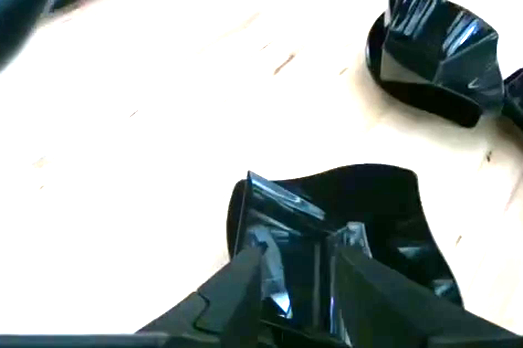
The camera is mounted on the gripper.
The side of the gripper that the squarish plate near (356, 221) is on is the right.
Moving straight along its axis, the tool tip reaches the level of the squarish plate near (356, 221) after 5.4 centimetres.
